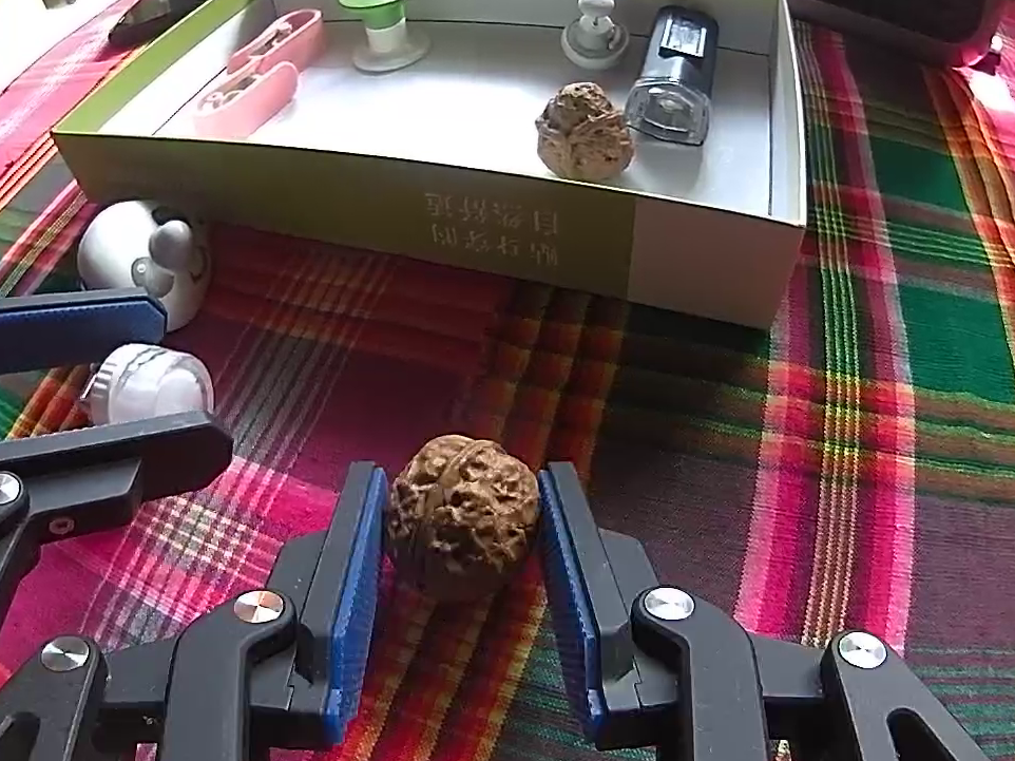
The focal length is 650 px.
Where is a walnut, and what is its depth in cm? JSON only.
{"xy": [462, 516], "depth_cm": 10.4}
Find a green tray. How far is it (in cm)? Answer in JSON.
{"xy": [355, 203], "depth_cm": 16.8}
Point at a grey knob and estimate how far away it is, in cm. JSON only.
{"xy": [594, 31], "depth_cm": 21.6}
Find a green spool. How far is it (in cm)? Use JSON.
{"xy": [383, 20], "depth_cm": 24.0}
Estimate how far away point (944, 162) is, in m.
0.181
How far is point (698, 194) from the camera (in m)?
0.180
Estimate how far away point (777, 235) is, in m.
0.124
